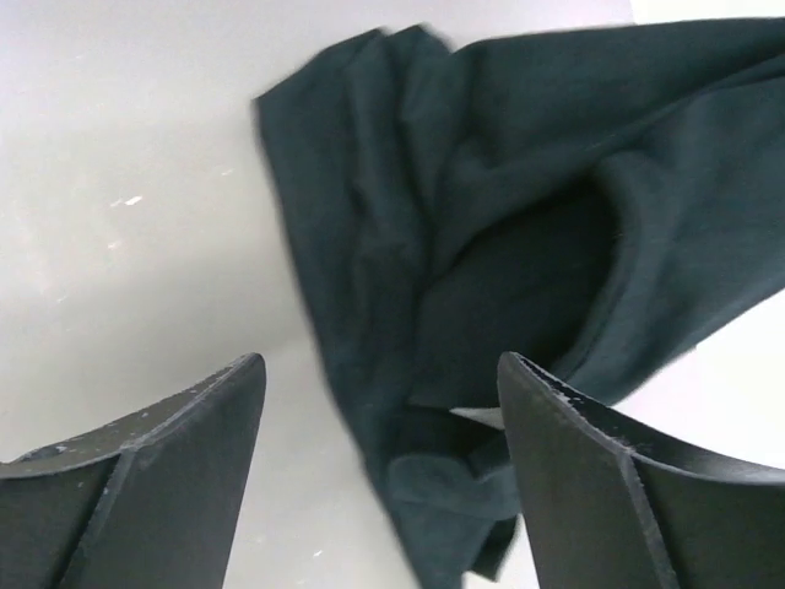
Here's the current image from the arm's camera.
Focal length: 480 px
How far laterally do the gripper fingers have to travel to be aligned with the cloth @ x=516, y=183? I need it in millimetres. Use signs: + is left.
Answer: -61
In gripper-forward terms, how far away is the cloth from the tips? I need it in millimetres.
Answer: 101
